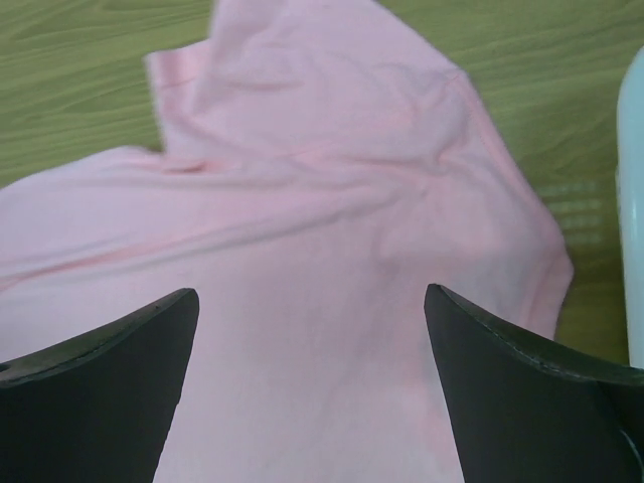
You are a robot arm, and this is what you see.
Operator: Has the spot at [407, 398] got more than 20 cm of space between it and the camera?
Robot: yep
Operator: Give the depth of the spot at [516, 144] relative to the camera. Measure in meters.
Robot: approx. 0.241 m
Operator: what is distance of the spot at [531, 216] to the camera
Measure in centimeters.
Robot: approx. 24.1 cm
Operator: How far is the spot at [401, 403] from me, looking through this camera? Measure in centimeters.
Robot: approx. 26.8 cm
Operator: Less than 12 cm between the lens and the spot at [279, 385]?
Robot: nope
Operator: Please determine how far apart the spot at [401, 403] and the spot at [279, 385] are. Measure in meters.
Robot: approx. 0.089 m
